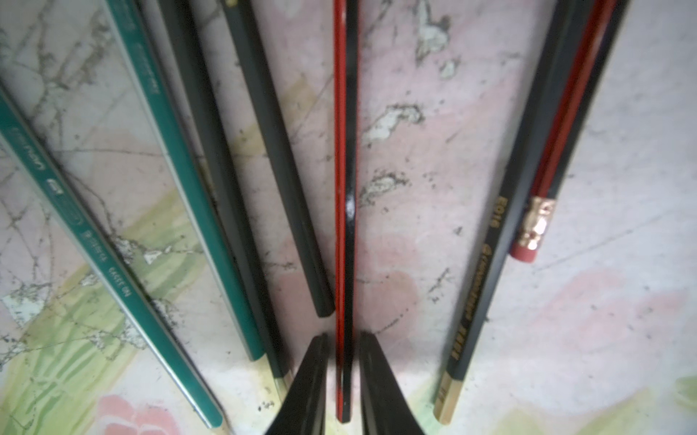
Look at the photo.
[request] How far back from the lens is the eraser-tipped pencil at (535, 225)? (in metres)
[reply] The estimated depth of the eraser-tipped pencil at (535, 225) from the camera is 0.071 m.
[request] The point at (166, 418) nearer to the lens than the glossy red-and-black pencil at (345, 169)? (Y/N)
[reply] N
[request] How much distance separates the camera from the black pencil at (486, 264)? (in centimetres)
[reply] The black pencil at (486, 264) is at a depth of 7.6 cm.
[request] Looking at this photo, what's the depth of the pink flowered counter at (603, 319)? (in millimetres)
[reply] The pink flowered counter at (603, 319) appears at a camera distance of 87 mm.
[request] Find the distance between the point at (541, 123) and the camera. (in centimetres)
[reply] In camera coordinates, the point at (541, 123) has a depth of 6.3 cm.
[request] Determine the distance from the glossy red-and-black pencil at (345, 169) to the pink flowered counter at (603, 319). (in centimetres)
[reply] The estimated distance from the pink flowered counter at (603, 319) to the glossy red-and-black pencil at (345, 169) is 10.5 cm.
